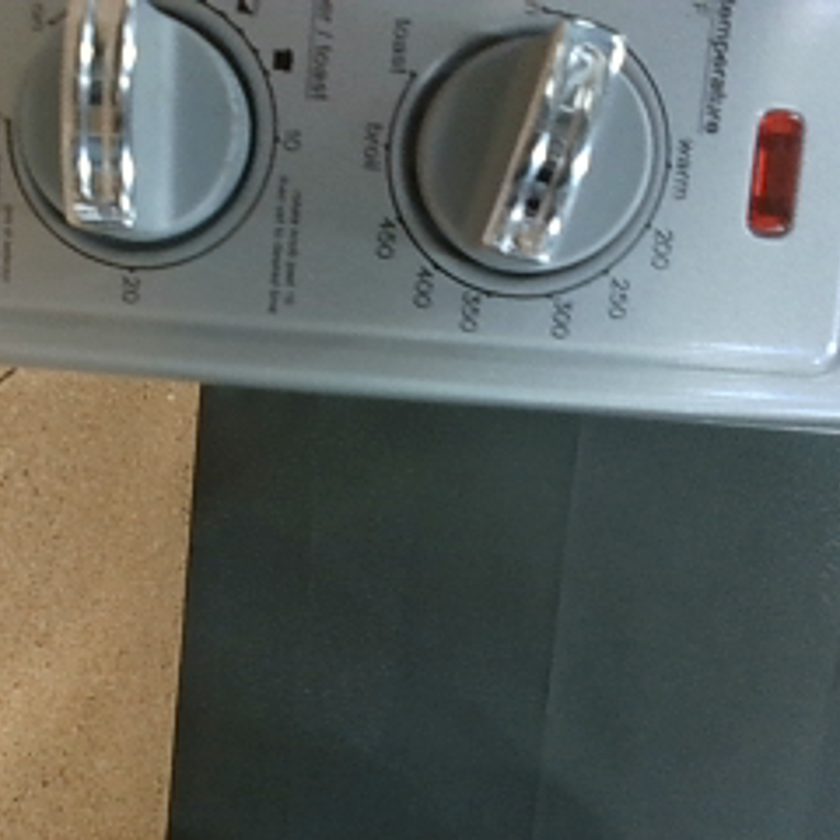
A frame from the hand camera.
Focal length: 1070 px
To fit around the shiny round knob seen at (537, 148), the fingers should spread 3.7 centimeters.
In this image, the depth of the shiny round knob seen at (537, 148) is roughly 14.5 centimeters.
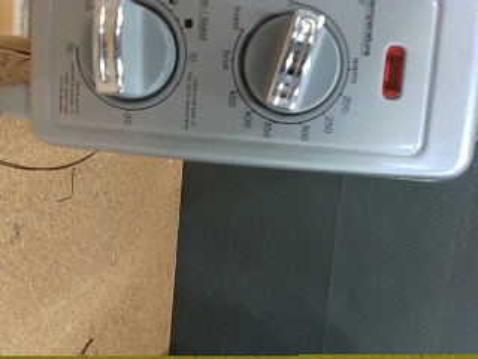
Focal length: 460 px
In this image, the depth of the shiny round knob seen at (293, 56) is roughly 15.0 centimeters.
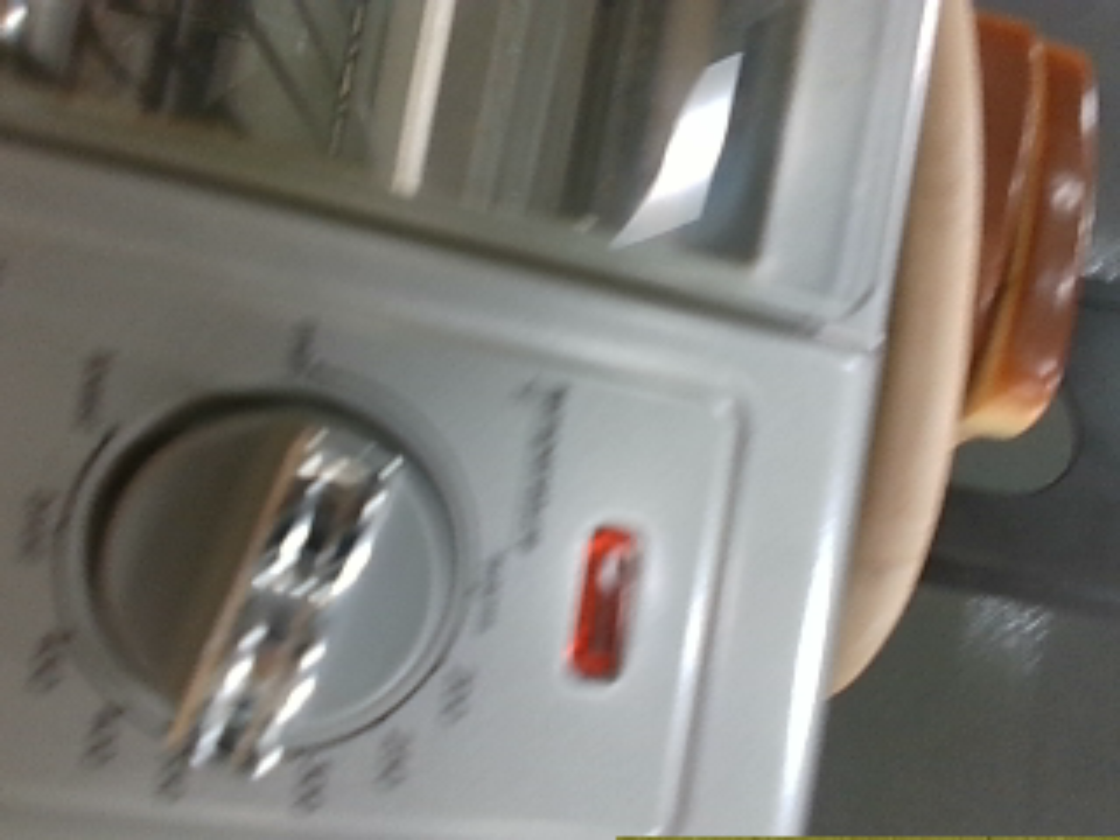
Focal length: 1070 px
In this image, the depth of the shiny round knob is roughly 9.7 centimeters.
